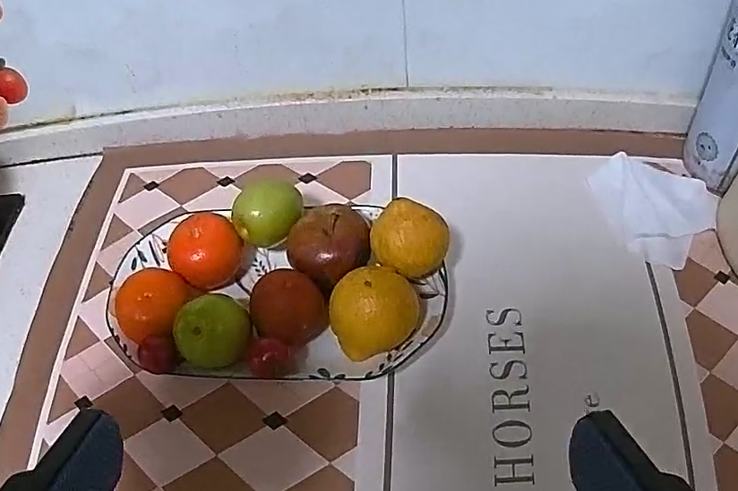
The span of the yellow lemon at (374, 310) from edge to edge is 6 centimeters.
The span of the green apple at (210, 326) from edge to edge is 5 centimeters.
The estimated distance from the oval patterned plate at (320, 362) to the yellow lemon at (374, 310) is 6 centimeters.
Measured from the camera, the oval patterned plate is 39 centimeters away.
